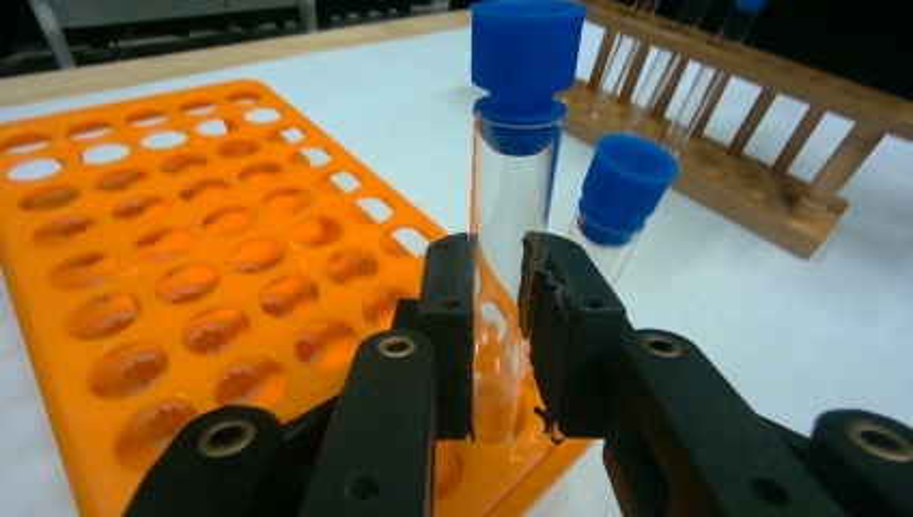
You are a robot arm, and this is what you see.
(1) So how far away from us is the wooden rack seen at (791, 210) in this picture? Spell it out.
Solution: Twenty-eight centimetres
(2) Test: the blue cap seen at (631, 171) width greater than 3 centimetres?
Solution: Nope
(3) Which is more close to camera, the test tube seen at (524, 31) or the blue cap seen at (631, 171)?
Solution: The test tube
